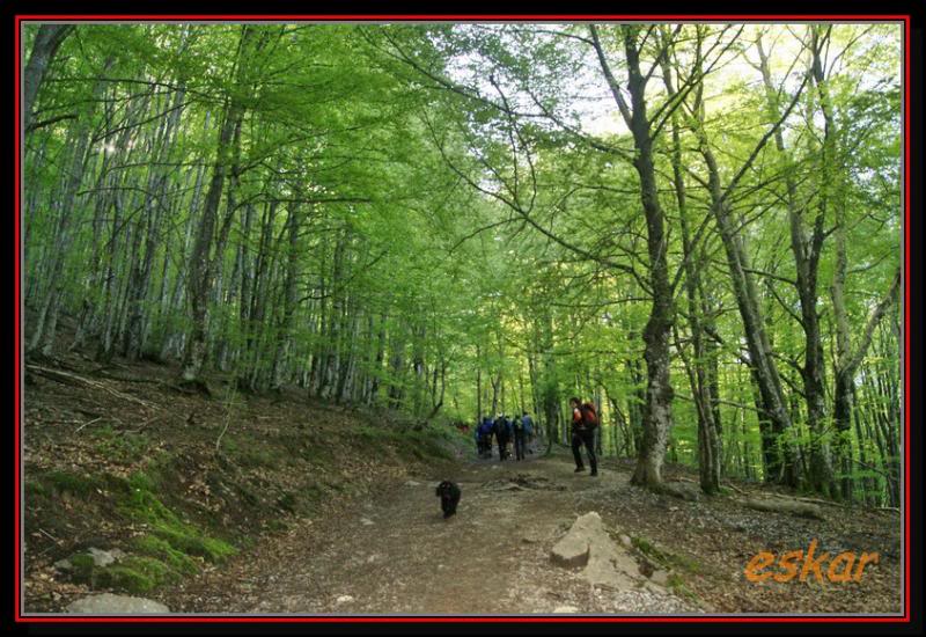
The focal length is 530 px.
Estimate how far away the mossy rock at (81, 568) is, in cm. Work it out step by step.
Endpoints: (82, 551), (82, 582)
Real size ≈ 21.8 cm
Size in pixels = 582 - 551 = 31 px
Depth = focal length * real size / size in pixels = 530 * 21.8 / 31 = 372.7 cm
